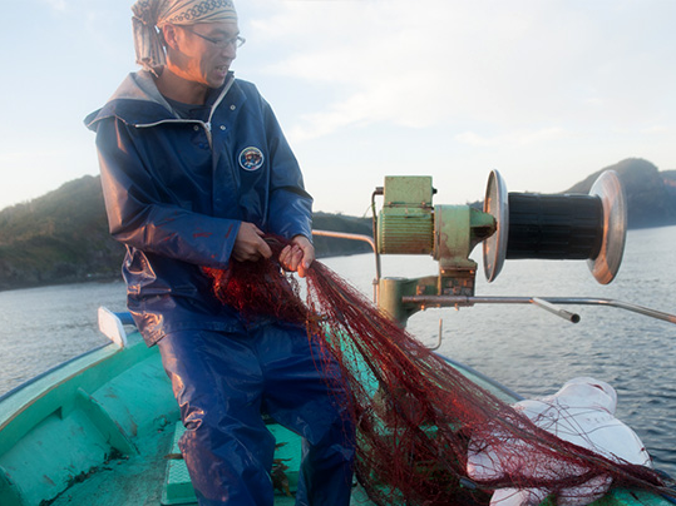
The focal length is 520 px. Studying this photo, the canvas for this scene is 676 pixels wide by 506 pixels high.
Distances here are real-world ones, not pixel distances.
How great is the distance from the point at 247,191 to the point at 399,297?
135 cm

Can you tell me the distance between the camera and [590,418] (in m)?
2.27

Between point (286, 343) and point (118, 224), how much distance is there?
0.87 meters

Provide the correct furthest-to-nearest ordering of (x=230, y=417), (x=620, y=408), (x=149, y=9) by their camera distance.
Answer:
(x=620, y=408) → (x=149, y=9) → (x=230, y=417)

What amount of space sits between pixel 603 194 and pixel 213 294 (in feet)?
7.88

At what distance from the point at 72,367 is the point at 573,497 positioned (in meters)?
3.66

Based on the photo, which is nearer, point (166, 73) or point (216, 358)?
point (216, 358)

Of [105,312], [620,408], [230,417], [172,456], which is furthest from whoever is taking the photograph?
[620,408]

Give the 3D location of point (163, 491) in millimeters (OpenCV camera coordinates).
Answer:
(-936, 1290, 2900)

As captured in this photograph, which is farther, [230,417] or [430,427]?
[430,427]

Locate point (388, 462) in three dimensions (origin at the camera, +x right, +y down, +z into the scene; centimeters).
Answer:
(23, 95, 236)

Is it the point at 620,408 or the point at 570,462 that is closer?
the point at 570,462

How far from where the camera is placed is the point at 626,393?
10041 mm

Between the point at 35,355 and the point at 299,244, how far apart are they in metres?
21.6

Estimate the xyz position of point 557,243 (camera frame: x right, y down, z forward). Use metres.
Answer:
(1.38, -0.06, 3.22)

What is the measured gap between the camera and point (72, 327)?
2637 cm

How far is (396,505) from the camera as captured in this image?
2591mm

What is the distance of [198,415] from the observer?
1970 mm

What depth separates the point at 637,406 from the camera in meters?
9.17

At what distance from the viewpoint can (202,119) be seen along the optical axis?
8.23ft

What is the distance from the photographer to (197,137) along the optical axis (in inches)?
94.9

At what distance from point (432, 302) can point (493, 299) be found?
44cm

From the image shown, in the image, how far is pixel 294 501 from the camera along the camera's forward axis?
283 cm
